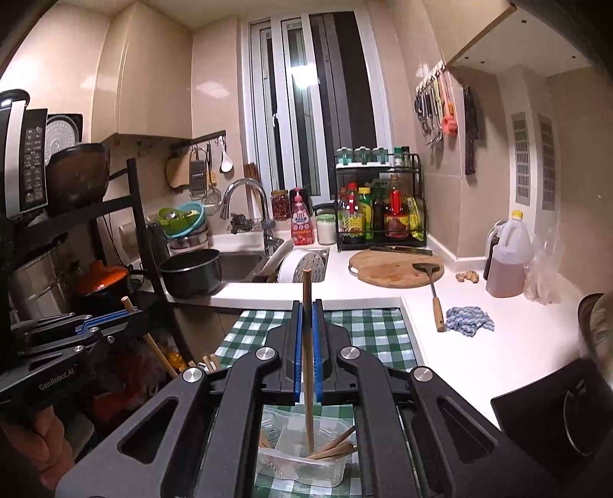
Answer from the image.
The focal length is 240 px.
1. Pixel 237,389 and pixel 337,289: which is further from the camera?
Pixel 337,289.
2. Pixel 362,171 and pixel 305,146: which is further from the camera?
Pixel 305,146.
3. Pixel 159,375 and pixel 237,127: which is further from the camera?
Pixel 237,127.
